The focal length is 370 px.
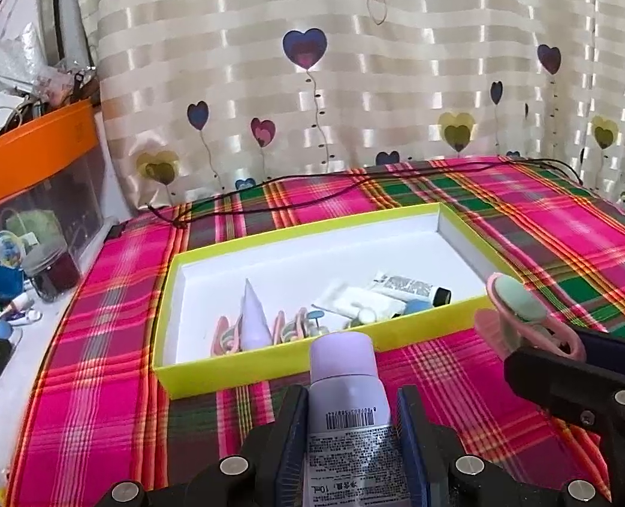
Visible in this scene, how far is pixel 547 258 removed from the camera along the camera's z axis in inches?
12.99

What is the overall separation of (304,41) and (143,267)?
0.389 m

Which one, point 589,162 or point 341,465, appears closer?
point 341,465

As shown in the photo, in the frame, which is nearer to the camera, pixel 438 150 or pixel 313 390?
pixel 313 390

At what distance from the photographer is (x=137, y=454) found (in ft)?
0.671

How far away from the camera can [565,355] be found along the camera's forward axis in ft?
0.329

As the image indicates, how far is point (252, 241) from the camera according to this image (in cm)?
36.1

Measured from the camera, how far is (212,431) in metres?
0.217

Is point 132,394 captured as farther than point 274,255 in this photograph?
No

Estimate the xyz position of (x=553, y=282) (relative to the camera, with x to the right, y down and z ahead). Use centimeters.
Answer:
(22.7, 2.2, 29.6)

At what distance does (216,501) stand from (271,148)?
0.577m

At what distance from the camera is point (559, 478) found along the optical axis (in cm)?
14.7

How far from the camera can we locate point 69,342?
1.023 feet

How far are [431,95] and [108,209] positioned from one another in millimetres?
598

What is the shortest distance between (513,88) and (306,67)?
0.396 metres

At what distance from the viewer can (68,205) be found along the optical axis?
459 millimetres

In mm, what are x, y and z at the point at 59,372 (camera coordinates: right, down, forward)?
(-244, 101, 277)
